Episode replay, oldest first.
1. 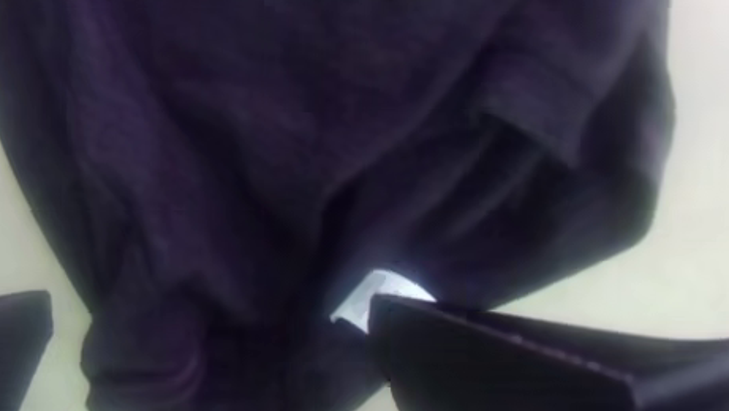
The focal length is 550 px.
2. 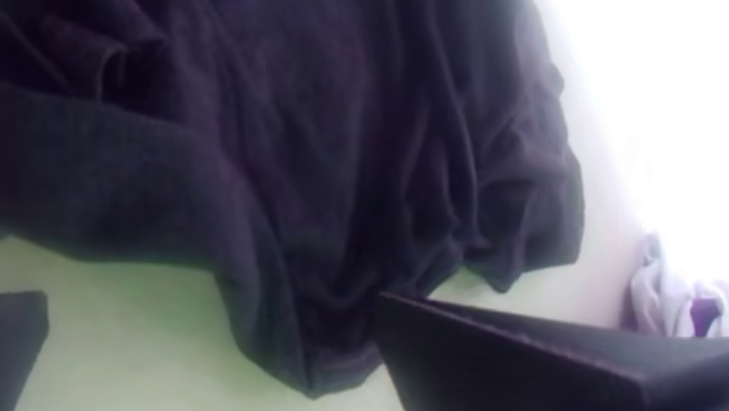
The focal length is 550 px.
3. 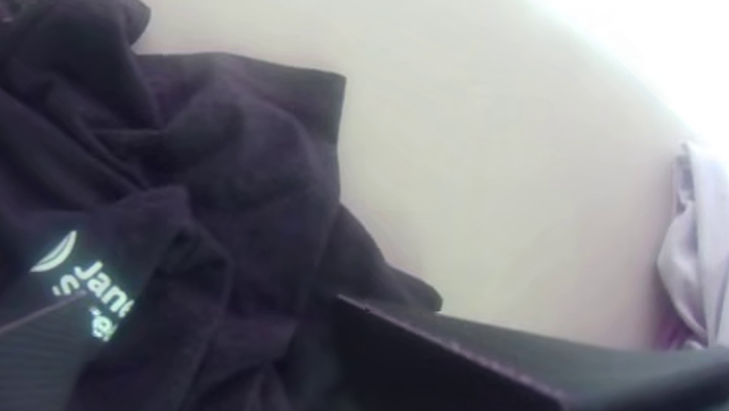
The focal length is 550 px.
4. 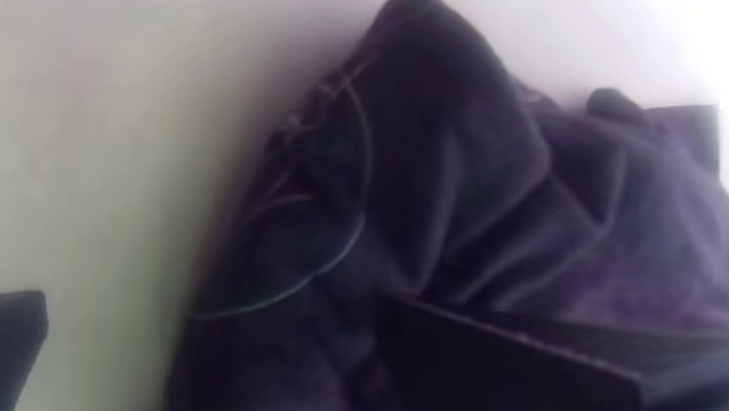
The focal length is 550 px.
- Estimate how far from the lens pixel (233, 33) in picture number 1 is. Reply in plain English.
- Pixel (233, 33) in picture number 1 sits about 0.137 meters away.
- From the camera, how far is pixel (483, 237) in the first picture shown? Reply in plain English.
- About 0.144 meters.
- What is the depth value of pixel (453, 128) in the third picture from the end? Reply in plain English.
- 0.223 meters.
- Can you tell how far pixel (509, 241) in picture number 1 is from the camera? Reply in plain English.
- Pixel (509, 241) in picture number 1 sits about 0.142 meters away.
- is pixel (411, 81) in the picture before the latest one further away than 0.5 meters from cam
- no
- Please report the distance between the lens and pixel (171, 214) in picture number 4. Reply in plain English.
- Estimated at 0.133 meters.
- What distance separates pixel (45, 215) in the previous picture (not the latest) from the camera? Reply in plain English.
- 0.174 meters, roughly.
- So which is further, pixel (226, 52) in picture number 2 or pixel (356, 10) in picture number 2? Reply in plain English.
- Pixel (356, 10) in picture number 2, I'd say.
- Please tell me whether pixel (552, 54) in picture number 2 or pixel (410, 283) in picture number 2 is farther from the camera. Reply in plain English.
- Pixel (552, 54) in picture number 2 is more distant.
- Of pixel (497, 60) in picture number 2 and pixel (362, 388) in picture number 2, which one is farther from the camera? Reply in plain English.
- The more distant is pixel (497, 60) in picture number 2.
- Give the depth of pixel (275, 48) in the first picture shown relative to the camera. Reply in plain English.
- Maybe 0.136 meters.
